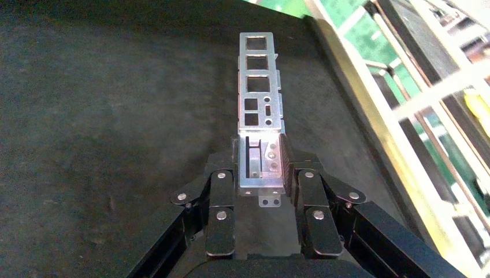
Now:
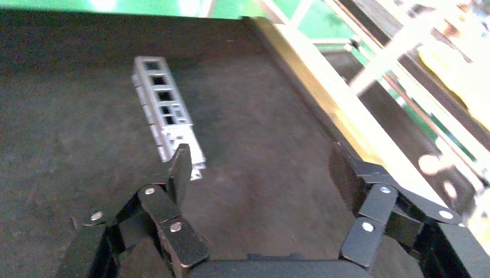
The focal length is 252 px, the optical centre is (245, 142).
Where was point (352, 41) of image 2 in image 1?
[388, 67]
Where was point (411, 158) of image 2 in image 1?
hidden
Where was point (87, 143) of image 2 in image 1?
[136, 114]
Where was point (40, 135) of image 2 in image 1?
[89, 93]
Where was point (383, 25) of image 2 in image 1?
[430, 57]
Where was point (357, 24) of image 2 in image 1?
[403, 51]
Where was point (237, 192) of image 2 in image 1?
[283, 203]
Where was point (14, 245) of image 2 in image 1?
[42, 214]
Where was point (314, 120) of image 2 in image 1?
[364, 141]
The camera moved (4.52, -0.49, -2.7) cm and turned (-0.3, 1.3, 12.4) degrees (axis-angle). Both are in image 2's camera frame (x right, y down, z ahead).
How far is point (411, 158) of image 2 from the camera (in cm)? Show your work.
Same point in image 1: hidden, so can't triangulate
Depth by eye ≈ 124.0 cm
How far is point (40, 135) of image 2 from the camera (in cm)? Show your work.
Same point in image 1: (89, 93)
Lens distortion: small
Without the rotation = (89, 93) rotated by (0.3, -1.3, -12.4) degrees = (74, 127)
Parallax in x = 74 − 40 = 34 px
Pixels from centre = 74 − 245 = -171 px
Depth = (focal length × move right − pixels from centre × move ahead) ÷ parallax = (252 × 4.52 − (-171) × (-2.7)) ÷ 34 = (1139.04 − 461.7) ÷ 34 = 677.34 ÷ 34 = 19.9 cm
